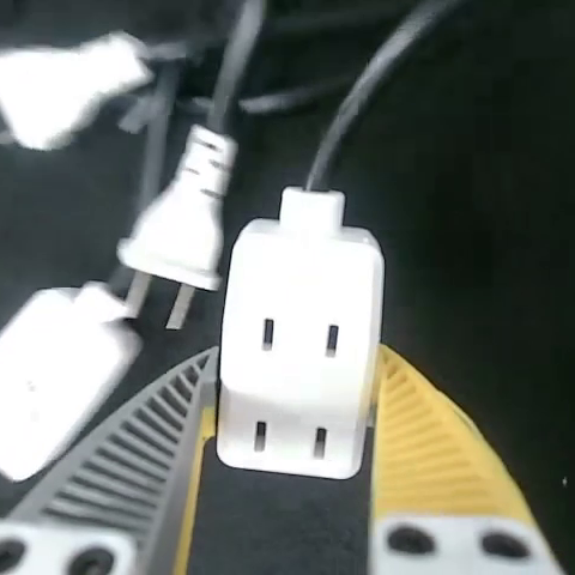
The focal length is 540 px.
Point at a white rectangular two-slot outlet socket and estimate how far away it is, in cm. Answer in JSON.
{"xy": [303, 298], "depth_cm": 10.7}
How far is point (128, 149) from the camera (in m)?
0.156
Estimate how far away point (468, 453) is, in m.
0.091
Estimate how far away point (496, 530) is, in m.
0.074
